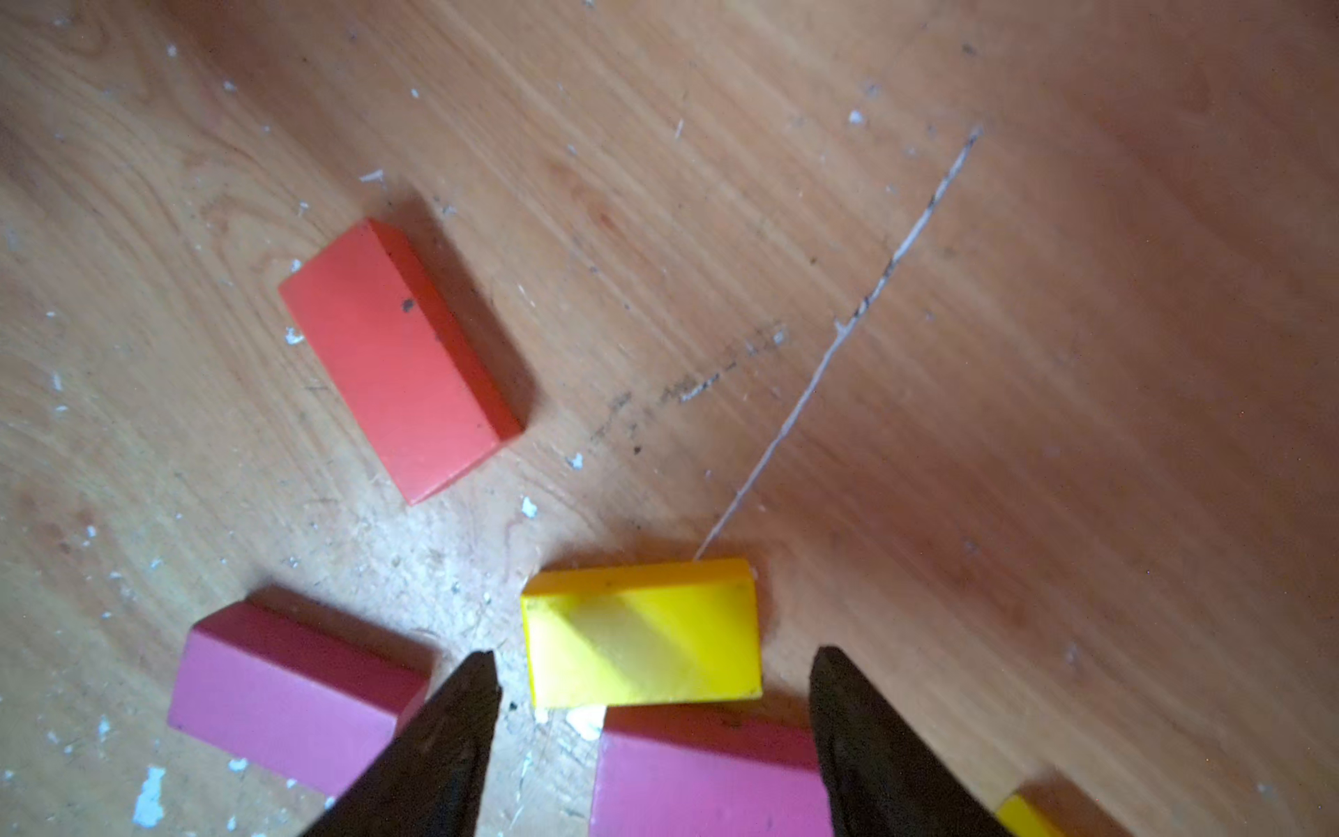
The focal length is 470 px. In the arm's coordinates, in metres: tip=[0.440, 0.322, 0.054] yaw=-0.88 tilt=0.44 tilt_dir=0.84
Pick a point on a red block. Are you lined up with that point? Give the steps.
Red block: at (374, 318)
Going straight down, the gripper lands at: (665, 628)
Offset right in the picture ≈ -0.074 m
Offset up in the picture ≈ 0.070 m
Picture right, in the arm's axes = (cos(yaw), sin(yaw)) = (cos(-0.88), sin(-0.88)) = (0.637, -0.771)
Picture up, in the arm's axes = (-sin(yaw), cos(yaw)) = (0.771, 0.637)
Move = offset right × picture right + offset up × picture up = -0.074 × (0.637, -0.771) + 0.070 × (0.771, 0.637) = (0.007, 0.102) m
Goal = tip + move = (0.440, 0.322) + (0.007, 0.102) = (0.447, 0.424) m
Length of the move = √(0.007² + 0.102²) = 0.102 m
Lined up (within 0.02 m)? 0.102 ≥ 0.02, so no
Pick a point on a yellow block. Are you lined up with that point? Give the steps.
Yellow block: at (634, 635)
Going straight down, the gripper lands at: (665, 628)
Offset right in the picture ≈ -0.008 m
Offset up in the picture ≈ -0.003 m
Picture right, in the arm's axes = (cos(yaw), sin(yaw)) = (cos(-0.88), sin(-0.88)) = (0.637, -0.771)
Picture up, in the arm's axes = (-sin(yaw), cos(yaw)) = (0.771, 0.637)
Move = offset right × picture right + offset up × picture up = -0.008 × (0.637, -0.771) + (-0.003) × (0.771, 0.637) = (-0.007, 0.004) m
Goal = tip + move = (0.440, 0.322) + (-0.007, 0.004) = (0.433, 0.326) m
Length of the move = √((-0.007)² + 0.004²) = 0.008 m
Lined up (within 0.02 m)? 0.008 < 0.02, so yes
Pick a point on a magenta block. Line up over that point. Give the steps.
Magenta block: at (290, 699)
Going straight down, the gripper lands at: (665, 628)
Offset right in the picture ≈ -0.099 m
Offset up in the picture ≈ -0.023 m
Picture right, in the arm's axes = (cos(yaw), sin(yaw)) = (cos(-0.88), sin(-0.88)) = (0.637, -0.771)
Picture up, in the arm's axes = (-sin(yaw), cos(yaw)) = (0.771, 0.637)
Move = offset right × picture right + offset up × picture up = -0.099 × (0.637, -0.771) + (-0.023) × (0.771, 0.637) = (-0.081, 0.062) m
Goal = tip + move = (0.440, 0.322) + (-0.081, 0.062) = (0.359, 0.384) m
Length of the move = √((-0.081)² + 0.062²) = 0.102 m
Lined up before the move (within 0.02 m)? 0.102 ≥ 0.02, so no
